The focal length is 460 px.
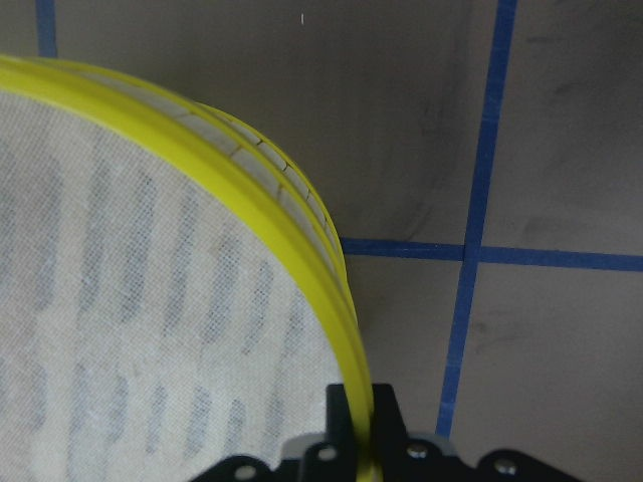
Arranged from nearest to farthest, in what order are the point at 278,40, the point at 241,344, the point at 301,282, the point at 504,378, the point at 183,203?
1. the point at 301,282
2. the point at 183,203
3. the point at 241,344
4. the point at 278,40
5. the point at 504,378

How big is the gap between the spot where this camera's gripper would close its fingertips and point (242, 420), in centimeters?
4.7

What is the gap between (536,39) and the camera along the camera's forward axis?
9.65 inches

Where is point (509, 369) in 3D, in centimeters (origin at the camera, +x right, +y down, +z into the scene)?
(11.6, 8.3, 29.4)

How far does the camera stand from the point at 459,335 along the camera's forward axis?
0.947 ft

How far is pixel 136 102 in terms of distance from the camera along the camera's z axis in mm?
109

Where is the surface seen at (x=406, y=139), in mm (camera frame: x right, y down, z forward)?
(44, -55, 258)

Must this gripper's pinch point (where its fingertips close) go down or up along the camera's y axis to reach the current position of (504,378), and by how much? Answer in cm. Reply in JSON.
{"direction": "down", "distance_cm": 2.9}

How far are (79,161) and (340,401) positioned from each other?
10.6 centimetres

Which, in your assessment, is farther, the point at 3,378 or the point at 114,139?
the point at 3,378

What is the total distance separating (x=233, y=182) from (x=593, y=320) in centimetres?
26.5

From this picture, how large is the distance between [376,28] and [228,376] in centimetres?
18.7

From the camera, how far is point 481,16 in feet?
0.79

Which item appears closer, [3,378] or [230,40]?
[3,378]

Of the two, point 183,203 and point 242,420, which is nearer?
point 183,203

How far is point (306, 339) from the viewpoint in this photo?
0.16 m

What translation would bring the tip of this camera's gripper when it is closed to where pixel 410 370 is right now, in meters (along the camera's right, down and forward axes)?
(0.042, 0.024, 0.135)

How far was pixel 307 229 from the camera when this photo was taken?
12.3cm

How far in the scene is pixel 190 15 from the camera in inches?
9.54

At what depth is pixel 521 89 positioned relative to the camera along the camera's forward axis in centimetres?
25.2

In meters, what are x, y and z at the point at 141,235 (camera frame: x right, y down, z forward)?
(-0.059, -0.001, 0.148)

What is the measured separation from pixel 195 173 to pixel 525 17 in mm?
216

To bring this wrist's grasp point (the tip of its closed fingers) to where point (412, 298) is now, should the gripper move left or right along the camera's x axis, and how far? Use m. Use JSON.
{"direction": "right", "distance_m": 0.041}

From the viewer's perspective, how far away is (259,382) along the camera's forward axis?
0.561ft

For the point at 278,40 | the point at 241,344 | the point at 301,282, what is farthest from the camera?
the point at 278,40

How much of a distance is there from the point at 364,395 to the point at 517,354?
198 millimetres

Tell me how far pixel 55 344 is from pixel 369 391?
11.2 cm
